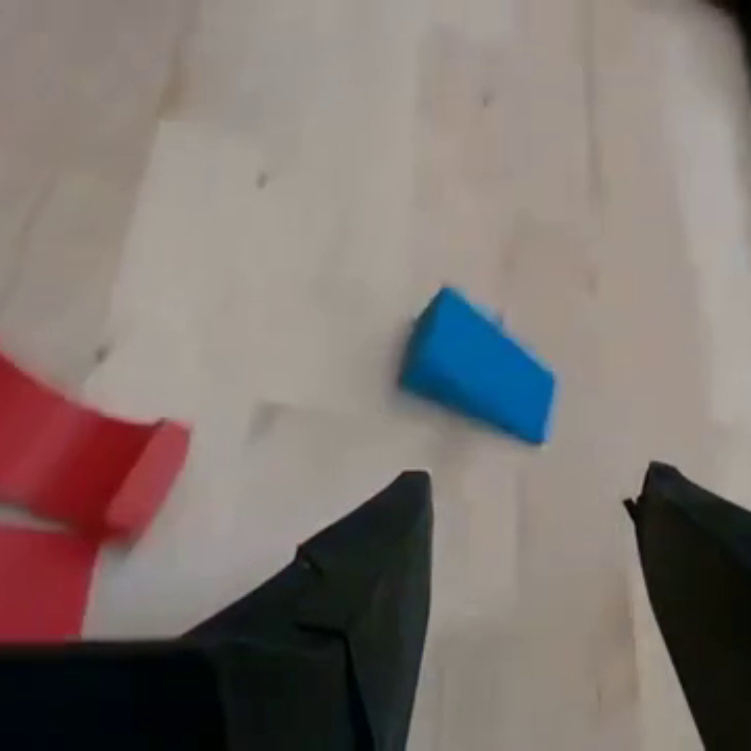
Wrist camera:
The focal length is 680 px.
From the end effector fingertips to the small blue block @ (468, 368) it is 12 centimeters.
The camera depth at the red arch block @ (82, 466) is 17 centimeters.
The left/right gap between the gripper fingers and the red arch block @ (82, 466) measures 11 centimeters left.
